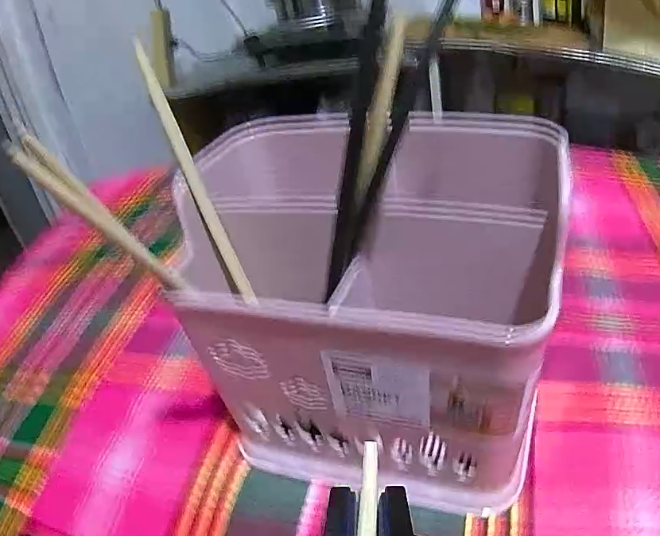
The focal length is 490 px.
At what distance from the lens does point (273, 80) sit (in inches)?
44.25

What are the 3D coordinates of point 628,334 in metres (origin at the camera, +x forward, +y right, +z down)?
(0.259, 0.183, 0.032)

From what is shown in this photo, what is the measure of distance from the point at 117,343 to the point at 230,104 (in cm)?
116.7

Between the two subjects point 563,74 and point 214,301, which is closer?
point 214,301

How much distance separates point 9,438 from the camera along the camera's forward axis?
283 mm

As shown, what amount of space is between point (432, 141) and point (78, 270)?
39.0cm

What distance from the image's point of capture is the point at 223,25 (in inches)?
57.32

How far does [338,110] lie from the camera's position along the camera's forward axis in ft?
3.921

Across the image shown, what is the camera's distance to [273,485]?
222 mm

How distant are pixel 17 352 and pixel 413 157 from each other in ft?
1.205

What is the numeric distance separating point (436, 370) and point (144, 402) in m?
0.209

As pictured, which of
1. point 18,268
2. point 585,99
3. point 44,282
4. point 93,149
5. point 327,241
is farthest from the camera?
point 585,99

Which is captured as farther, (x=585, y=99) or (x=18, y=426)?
(x=585, y=99)

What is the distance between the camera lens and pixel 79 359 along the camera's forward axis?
33.6 cm

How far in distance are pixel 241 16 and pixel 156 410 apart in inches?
60.85

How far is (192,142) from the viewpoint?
1396mm

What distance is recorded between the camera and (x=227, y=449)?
24.5 cm

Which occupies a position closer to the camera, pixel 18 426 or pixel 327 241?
pixel 327 241

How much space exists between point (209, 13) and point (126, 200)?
3.606 ft

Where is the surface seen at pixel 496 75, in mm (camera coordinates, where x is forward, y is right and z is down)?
(1256, 448, -566)

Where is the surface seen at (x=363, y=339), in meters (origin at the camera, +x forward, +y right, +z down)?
(0.153, 0.010, 0.022)

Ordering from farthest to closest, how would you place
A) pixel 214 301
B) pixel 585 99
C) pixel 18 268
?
pixel 585 99 > pixel 18 268 > pixel 214 301

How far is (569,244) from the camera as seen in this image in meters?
0.344
